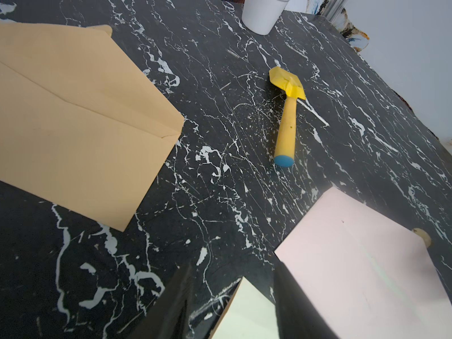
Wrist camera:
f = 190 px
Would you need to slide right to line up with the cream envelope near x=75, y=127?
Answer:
no
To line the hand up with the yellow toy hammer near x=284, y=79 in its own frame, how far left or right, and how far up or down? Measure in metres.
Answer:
right 0.077; up 0.066
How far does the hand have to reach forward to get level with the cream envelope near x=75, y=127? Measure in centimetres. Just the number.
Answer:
11.4
